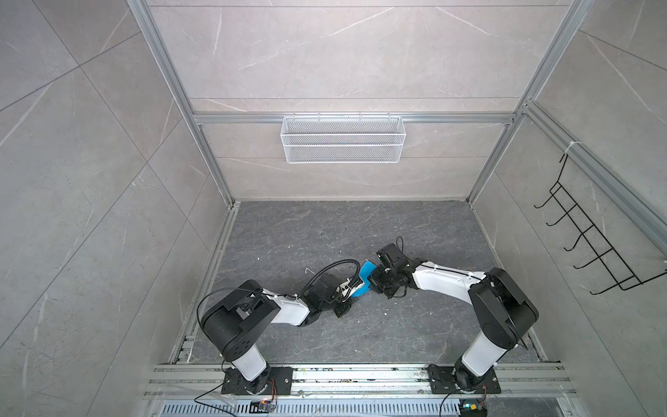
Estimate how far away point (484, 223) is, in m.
1.198
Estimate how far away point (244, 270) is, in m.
0.994
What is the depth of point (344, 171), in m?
1.152
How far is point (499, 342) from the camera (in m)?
0.484
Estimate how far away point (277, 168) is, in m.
1.134
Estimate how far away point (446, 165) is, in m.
1.126
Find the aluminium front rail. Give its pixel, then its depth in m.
(307, 381), 0.763 m
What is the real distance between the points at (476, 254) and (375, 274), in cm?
49.5
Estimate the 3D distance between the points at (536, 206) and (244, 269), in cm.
106.1
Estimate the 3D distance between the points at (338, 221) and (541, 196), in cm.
75.8
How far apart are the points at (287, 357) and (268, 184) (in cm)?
75.0
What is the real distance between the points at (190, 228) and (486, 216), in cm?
127.4
